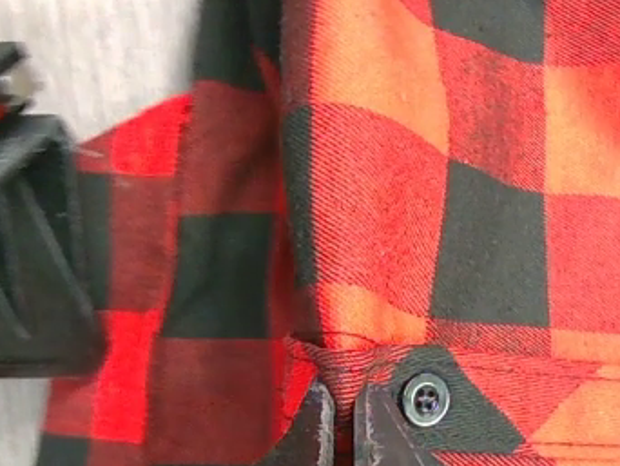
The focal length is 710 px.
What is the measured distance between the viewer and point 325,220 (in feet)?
0.510

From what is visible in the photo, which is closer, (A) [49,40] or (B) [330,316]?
(B) [330,316]

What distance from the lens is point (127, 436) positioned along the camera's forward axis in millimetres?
209

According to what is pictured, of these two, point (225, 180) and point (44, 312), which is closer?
point (44, 312)

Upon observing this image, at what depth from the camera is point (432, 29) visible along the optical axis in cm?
19.6

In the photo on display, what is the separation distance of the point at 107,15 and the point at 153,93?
0.027 m

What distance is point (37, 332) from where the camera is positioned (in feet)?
0.589

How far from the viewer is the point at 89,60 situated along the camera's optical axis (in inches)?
9.15

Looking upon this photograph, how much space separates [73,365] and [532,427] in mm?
123

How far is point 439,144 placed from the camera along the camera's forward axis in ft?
0.606

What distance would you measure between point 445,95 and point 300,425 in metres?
0.108

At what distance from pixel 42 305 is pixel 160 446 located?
57mm

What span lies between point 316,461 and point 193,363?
0.120 m

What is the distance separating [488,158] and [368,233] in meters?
0.054

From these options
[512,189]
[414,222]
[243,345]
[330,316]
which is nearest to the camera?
[330,316]

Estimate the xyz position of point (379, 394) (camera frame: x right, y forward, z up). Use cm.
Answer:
(1.4, 13.7, -3.2)

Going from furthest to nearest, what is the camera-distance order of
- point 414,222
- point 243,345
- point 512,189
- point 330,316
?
point 243,345 → point 512,189 → point 414,222 → point 330,316

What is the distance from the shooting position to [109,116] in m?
0.231

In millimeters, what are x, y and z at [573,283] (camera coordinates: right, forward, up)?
(73, 190, -14)

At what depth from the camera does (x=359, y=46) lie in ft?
0.555

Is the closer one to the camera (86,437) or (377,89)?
(377,89)

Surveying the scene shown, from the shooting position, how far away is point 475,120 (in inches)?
7.67

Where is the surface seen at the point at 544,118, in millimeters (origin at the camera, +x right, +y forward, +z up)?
(67, 202, 32)
